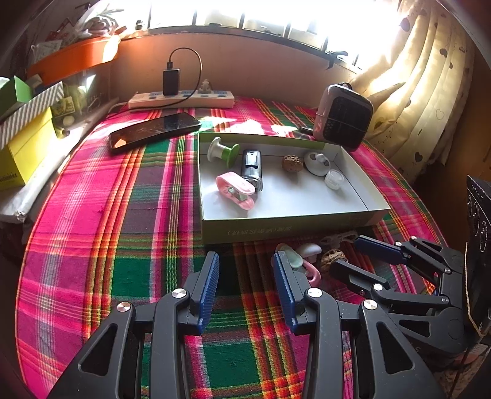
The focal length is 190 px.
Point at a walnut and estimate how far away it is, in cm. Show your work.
Position in the image: (292, 163)
Opposite edges: (281, 164), (303, 164)
Apparent size = 303 - 281 = 22 px
Real size: about 3.0 cm
Depth = focal length * real size / apparent size = 190 * 3.0 / 22 = 25.9 cm
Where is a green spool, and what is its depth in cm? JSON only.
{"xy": [226, 152], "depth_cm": 22.4}
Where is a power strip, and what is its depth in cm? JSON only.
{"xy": [181, 101], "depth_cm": 35.6}
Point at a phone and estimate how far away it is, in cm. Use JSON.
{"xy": [153, 130], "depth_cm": 26.3}
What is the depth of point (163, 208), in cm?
18.4
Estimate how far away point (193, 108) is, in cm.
37.3
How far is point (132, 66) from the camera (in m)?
0.366
